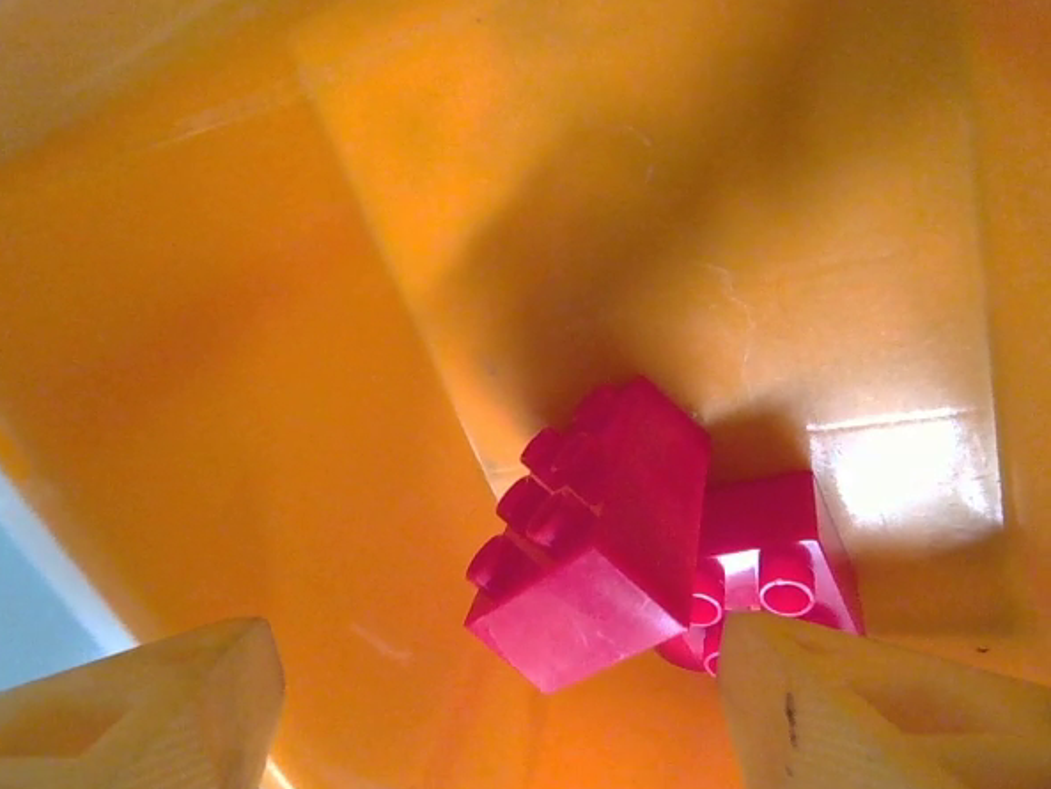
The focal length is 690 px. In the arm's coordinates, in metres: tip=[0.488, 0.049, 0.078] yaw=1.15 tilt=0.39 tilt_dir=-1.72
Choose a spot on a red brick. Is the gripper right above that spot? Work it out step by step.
Red brick: at (612, 529)
Going straight down, the gripper lands at: (536, 560)
Gap right in the picture ≈ 0.011 m
Gap up in the picture ≈ 0.006 m
Picture right, in the arm's axes = (cos(yaw), sin(yaw)) = (cos(1.15), sin(1.15)) = (0.408, 0.913)
Picture up, in the arm's axes = (-sin(yaw), cos(yaw)) = (-0.913, 0.408)
Move = gap right * picture right + gap up * picture up = 0.011 * (0.408, 0.913) + 0.006 * (-0.913, 0.408) = (-0.001, 0.012) m
Target = tip + move = (0.488, 0.049) + (-0.001, 0.012) = (0.487, 0.061) m
Length of the move = sqrt((-0.001)^2 + 0.012^2) = 0.012 m
Lined up (within 0.02 m)? 0.012 < 0.02, so yes
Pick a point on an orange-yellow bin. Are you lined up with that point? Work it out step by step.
Orange-yellow bin: at (183, 312)
Going straight down, the gripper lands at: (536, 560)
Gap right in the picture ≈ -0.052 m
Gap up in the picture ≈ 0.037 m
Picture right, in the arm's axes = (cos(yaw), sin(yaw)) = (cos(1.15), sin(1.15)) = (0.408, 0.913)
Picture up, in the arm's axes = (-sin(yaw), cos(yaw)) = (-0.913, 0.408)
Move = gap right * picture right + gap up * picture up = -0.052 * (0.408, 0.913) + 0.037 * (-0.913, 0.408) = (-0.055, -0.032) m
Target = tip + move = (0.488, 0.049) + (-0.055, -0.032) = (0.433, 0.017) m
Length of the move = sqrt((-0.055)^2 + (-0.032)^2) = 0.064 m
Lined up (within 0.02 m)? 0.064 >= 0.02, so no
